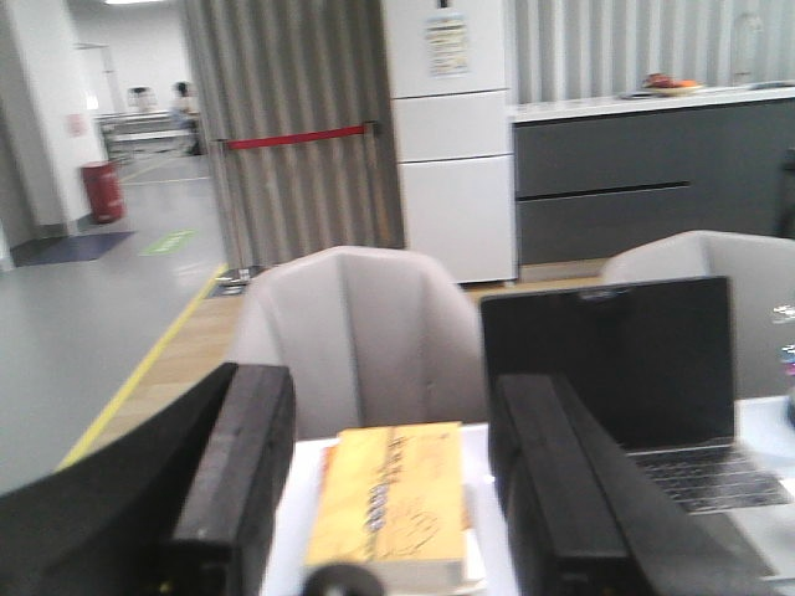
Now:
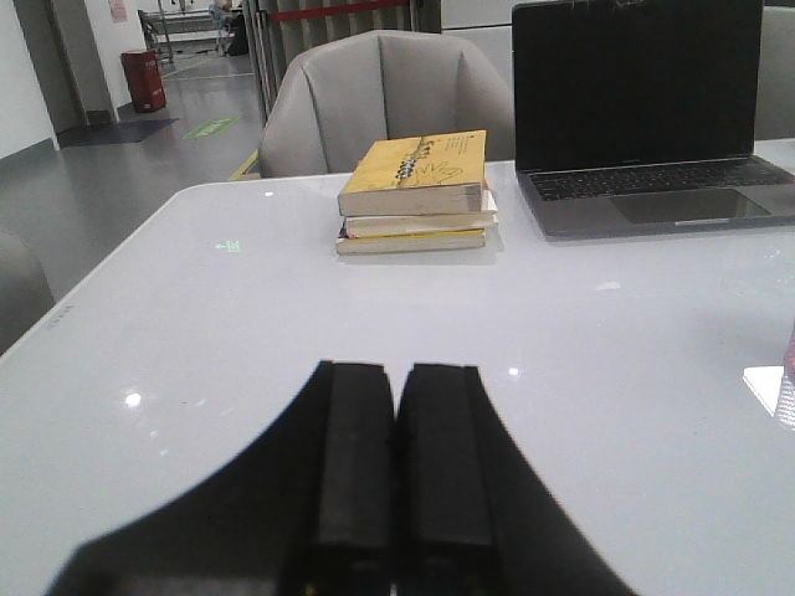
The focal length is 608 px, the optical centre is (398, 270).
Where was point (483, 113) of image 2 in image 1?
[451, 342]
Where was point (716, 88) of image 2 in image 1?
[692, 374]
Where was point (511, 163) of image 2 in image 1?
[483, 429]
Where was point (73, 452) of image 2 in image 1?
out of view
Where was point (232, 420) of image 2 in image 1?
out of view
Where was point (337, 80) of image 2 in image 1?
[299, 303]
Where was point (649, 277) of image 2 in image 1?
out of view
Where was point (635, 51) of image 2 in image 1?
[607, 340]
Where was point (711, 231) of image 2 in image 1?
out of view
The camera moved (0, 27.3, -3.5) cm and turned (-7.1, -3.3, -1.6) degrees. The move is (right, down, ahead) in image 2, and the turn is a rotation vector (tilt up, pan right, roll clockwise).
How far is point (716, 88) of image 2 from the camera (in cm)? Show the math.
Match in image 1: (692, 374)
Lens distortion: small
Corrected for the turn = (692, 374) rotated by (7.1, 3.3, 1.6) degrees = (730, 308)
Shift in y = 308 − 88 = 220 px
Pixels from centre = 308 − 270 = 38 px
Depth = (focal length × move down − pixels from centre × move ahead) / shift = (608 × 27.3 − 38 × (-3.5)) / 220 = (16598.4 − (-133)) / 220 = 16731.4 / 220 = 76.1 cm
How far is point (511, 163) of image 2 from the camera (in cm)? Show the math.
Match in image 1: (483, 429)
Lens distortion: small
Corrected for the turn = (483, 429) rotated by (7.1, 3.3, 1.6) degrees = (513, 354)
Shift in y = 354 − 163 = 191 px
Pixels from centre = 354 − 270 = 84 px
Depth = (focal length × move down − pixels from centre × move ahead) / shift = (608 × 27.3 − 84 × (-3.5)) / 191 = (16598.4 − (-294)) / 191 = 16892.4 / 191 = 88.4 cm
